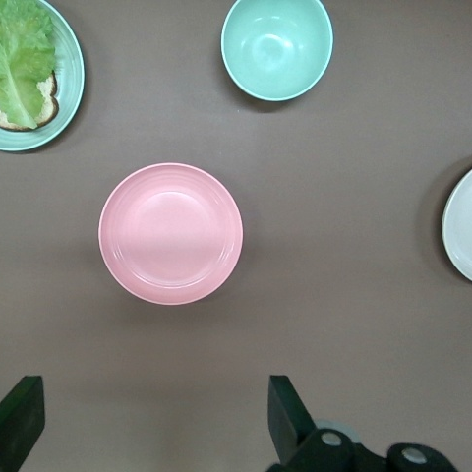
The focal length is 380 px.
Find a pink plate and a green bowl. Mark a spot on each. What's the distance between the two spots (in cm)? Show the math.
Pink plate: at (170, 221), depth ≈ 54.1 cm
Green bowl: at (277, 41), depth ≈ 49.6 cm
Difference in the image plane ≈ 27.4 cm
Depth difference = 54.1 − 49.6 = 4.5 cm
Straight-line distance = √(difference in the image plane² + depth difference²) = √(27.4² + 4.5²) = 27.8 cm
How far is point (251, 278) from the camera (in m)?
0.558
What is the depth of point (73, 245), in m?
0.550
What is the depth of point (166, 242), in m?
0.545
